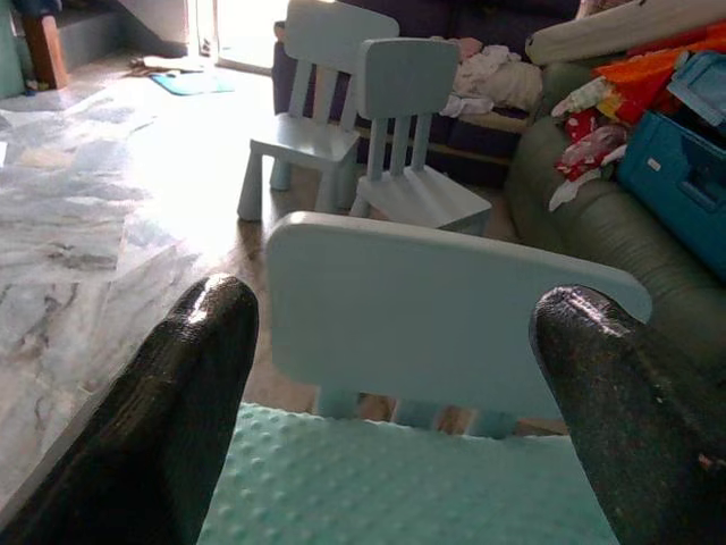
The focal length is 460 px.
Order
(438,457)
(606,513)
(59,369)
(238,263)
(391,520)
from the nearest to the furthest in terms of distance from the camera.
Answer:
1. (606,513)
2. (391,520)
3. (438,457)
4. (59,369)
5. (238,263)

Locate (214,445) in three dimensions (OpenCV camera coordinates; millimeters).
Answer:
(-26, 30, 80)

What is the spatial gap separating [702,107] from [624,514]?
1.209m

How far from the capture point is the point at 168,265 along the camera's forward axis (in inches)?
51.64

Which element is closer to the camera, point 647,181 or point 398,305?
point 398,305

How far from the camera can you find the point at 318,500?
0.401 m

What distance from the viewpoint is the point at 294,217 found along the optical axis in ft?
1.390

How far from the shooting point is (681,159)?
3.291 ft

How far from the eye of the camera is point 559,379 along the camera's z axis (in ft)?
0.304

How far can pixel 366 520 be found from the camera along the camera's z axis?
39.3cm

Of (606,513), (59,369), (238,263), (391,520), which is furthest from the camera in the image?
(238,263)

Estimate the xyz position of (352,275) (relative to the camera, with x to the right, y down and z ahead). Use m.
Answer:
(-0.014, 0.001, 0.428)

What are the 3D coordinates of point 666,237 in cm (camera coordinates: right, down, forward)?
(64.3, -7.8, 98.8)

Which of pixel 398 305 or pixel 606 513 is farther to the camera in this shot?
pixel 398 305

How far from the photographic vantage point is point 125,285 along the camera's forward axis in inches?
48.07

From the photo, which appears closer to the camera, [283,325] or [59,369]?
[283,325]

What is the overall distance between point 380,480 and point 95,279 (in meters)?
1.091

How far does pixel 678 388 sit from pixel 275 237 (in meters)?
0.377

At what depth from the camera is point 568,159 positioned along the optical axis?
1301 millimetres

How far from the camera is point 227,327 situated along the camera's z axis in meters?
0.084

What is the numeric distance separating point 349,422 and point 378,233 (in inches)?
8.34

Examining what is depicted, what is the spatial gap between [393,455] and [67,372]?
2.830 feet

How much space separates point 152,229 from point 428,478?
1.267 metres
